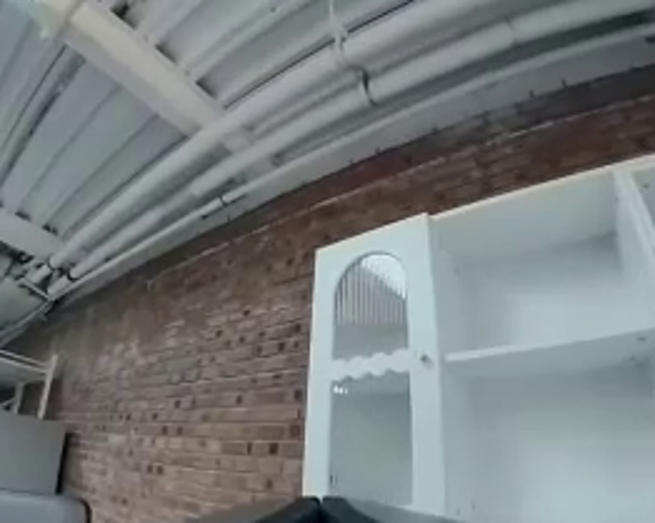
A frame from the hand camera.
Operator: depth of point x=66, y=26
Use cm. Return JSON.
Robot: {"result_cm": 113.8}
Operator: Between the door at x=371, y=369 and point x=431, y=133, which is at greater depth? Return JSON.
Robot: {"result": "point x=431, y=133"}
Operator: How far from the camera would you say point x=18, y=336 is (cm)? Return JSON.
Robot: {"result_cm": 374.6}
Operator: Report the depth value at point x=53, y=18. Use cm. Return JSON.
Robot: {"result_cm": 107.8}
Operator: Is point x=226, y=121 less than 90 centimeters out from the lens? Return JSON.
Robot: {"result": false}
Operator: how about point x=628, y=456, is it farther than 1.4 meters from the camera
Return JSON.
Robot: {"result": false}
